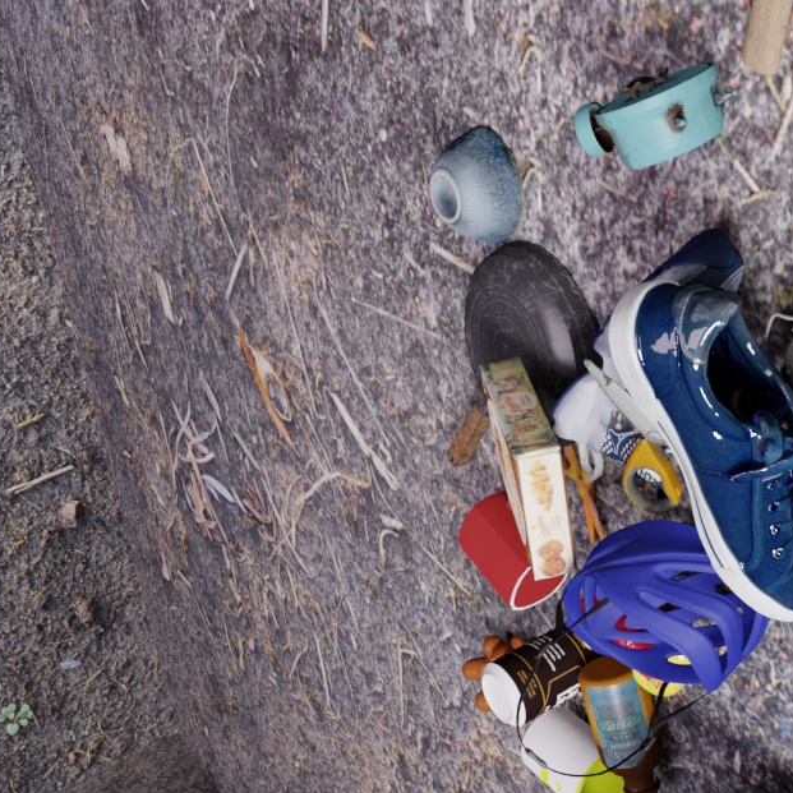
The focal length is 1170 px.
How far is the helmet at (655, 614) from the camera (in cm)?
97.1
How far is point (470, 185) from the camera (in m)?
1.056
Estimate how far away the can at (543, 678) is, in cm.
122.3
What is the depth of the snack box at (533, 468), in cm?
104.5
